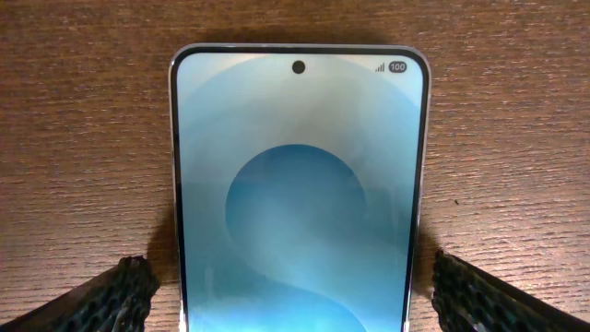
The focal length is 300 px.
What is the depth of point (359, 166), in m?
0.086
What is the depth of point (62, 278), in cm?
10.2
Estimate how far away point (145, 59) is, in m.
0.090
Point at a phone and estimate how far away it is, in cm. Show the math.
Position in the image: (298, 115)
Endpoints: (175, 187), (419, 187)
Span in pixels = 419 - 175 = 244 px
Real span ≈ 7.2 cm
Depth = focal length × real span / span in pixels = 300 × 7.2 / 244 = 8.9 cm
